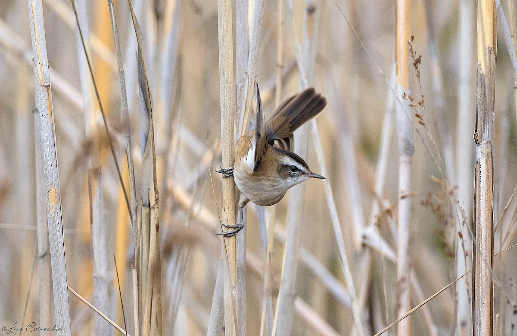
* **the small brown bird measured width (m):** 0.052
